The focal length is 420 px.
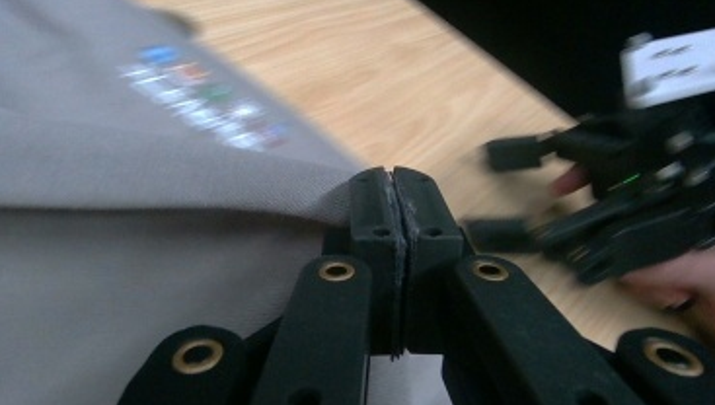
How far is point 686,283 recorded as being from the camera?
0.236 metres

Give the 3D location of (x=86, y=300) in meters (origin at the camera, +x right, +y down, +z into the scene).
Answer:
(-0.109, 0.039, 0.167)

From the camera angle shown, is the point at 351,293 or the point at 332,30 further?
the point at 332,30

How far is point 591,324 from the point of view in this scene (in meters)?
0.248

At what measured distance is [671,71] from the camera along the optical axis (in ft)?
0.639

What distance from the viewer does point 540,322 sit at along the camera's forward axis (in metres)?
0.062

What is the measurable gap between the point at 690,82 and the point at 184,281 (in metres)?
0.243

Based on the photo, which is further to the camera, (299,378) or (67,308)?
(67,308)

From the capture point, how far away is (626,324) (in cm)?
25.6

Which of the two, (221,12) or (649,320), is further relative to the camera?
(221,12)

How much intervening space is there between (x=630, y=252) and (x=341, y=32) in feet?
0.886

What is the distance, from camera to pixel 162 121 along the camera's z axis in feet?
0.761

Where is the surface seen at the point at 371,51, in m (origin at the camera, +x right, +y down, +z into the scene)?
(0.011, -0.127, 0.352)

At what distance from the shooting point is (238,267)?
194 millimetres

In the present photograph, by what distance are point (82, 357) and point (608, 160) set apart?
270 mm

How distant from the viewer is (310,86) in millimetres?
304

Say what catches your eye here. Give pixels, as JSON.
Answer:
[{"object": "grey fabric", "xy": [82, 152]}]

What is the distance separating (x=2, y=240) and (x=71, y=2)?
0.584 ft
